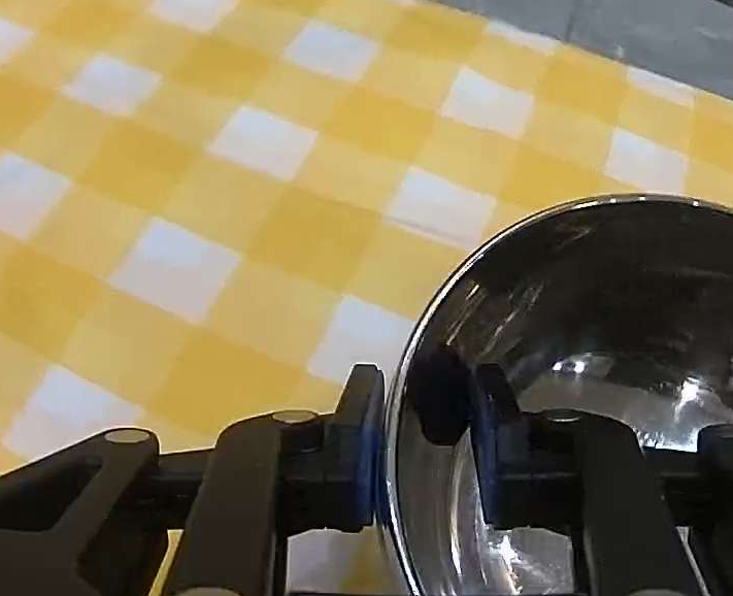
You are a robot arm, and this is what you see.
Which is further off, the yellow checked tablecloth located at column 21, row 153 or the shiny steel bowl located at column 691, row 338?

the yellow checked tablecloth

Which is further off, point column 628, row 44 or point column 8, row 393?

point column 628, row 44

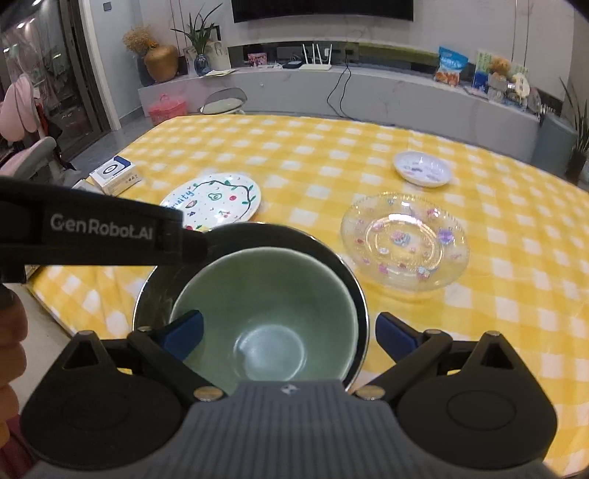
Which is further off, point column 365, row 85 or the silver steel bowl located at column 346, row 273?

point column 365, row 85

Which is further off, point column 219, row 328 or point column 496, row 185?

point column 496, row 185

